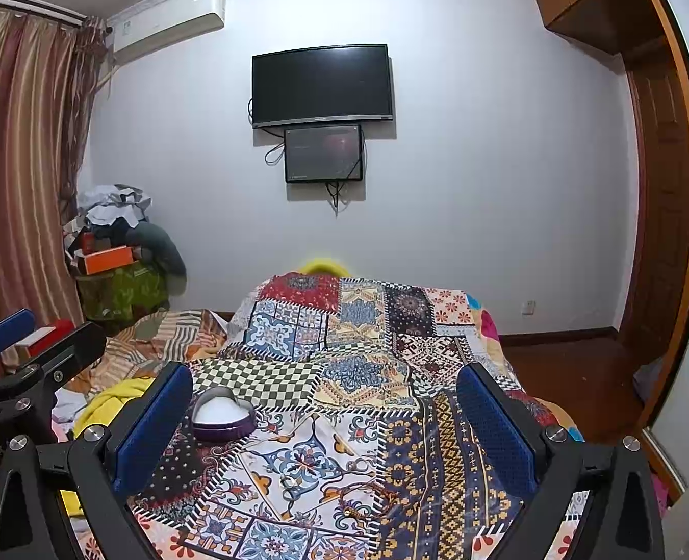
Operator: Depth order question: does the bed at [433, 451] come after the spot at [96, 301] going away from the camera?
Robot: No
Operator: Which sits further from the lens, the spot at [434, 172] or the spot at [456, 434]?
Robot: The spot at [434, 172]
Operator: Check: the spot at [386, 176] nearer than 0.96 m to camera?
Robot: No
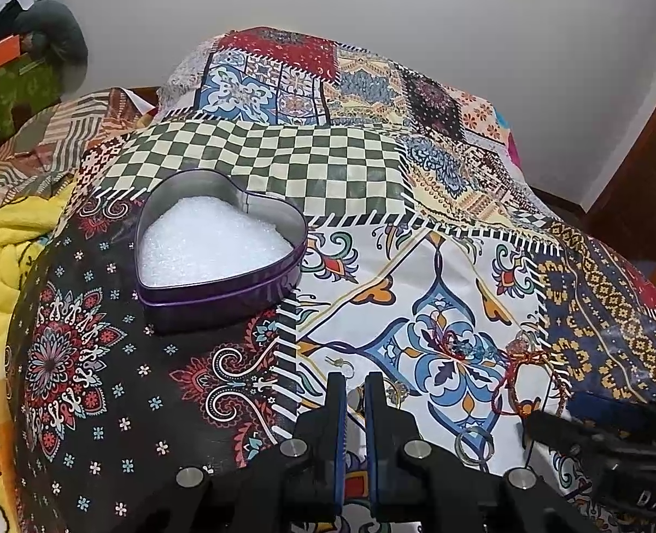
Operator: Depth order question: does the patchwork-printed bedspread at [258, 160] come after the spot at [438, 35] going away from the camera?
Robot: No
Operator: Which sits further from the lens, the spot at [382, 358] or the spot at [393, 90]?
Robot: The spot at [393, 90]
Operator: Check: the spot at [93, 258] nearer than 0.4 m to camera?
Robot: Yes
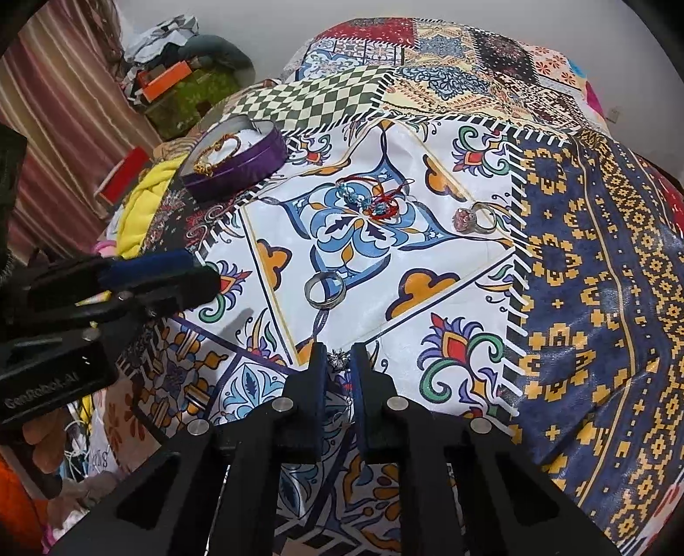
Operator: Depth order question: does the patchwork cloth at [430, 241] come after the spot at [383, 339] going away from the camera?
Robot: Yes
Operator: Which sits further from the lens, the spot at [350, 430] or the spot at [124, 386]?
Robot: The spot at [124, 386]
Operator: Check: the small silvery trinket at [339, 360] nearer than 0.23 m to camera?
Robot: Yes
